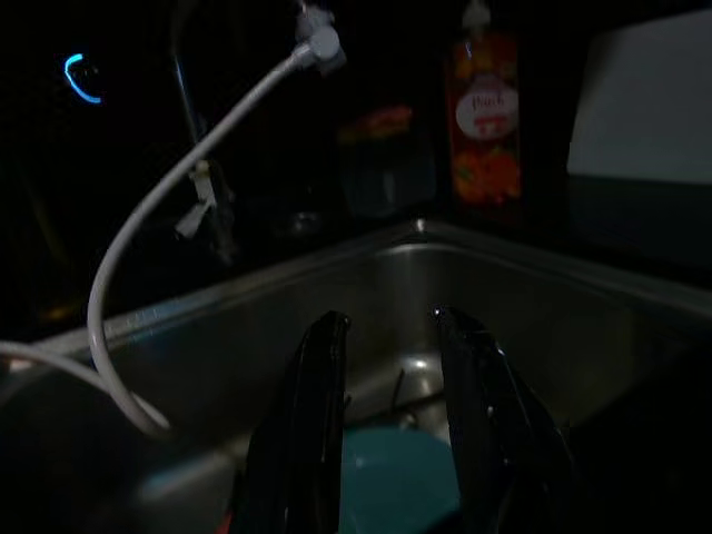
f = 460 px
Q: The point at (498, 240) is how far from the camera? Answer in a sentence.
A: The range from the camera to the point at (498, 240) is 20.7 in.
Q: What distance separates the point at (336, 272) from the camera? Answer in a sentence.
A: The point at (336, 272) appears at a camera distance of 22.6 in.
Q: Depth to the point at (125, 348), please. Answer in a sentence.
A: As far as I can tell, the point at (125, 348) is 18.7 in from the camera.
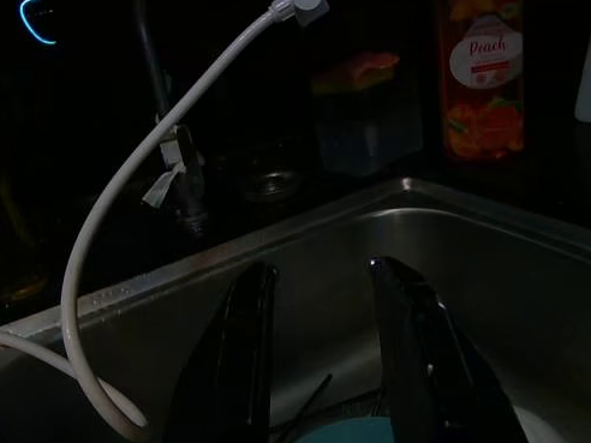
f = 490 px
Q: The point at (417, 174) is how far from the camera? Answer in a sentence.
A: The range from the camera to the point at (417, 174) is 24.1 in.
Q: What distance separates the point at (568, 240) from the camera? Answer in a sentence.
A: The point at (568, 240) appears at a camera distance of 17.2 in.
Q: Depth to the point at (548, 397), please. Answer in a sentence.
A: As far as I can tell, the point at (548, 397) is 19.2 in from the camera.
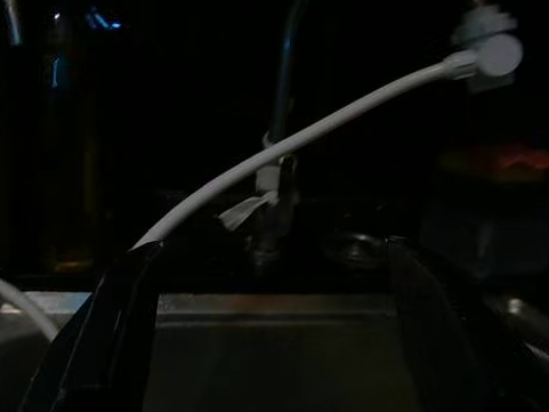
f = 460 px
Q: The point at (57, 353) is how far from the camera? Answer in a sentence.
A: The range from the camera to the point at (57, 353) is 2.6 in.
Q: What distance separates the point at (5, 310) from the camera? Answer in a sentence.
A: The point at (5, 310) appears at a camera distance of 15.2 in.
Q: Depth to the point at (195, 373), please. Answer in a sentence.
A: As far as I can tell, the point at (195, 373) is 17.0 in from the camera.
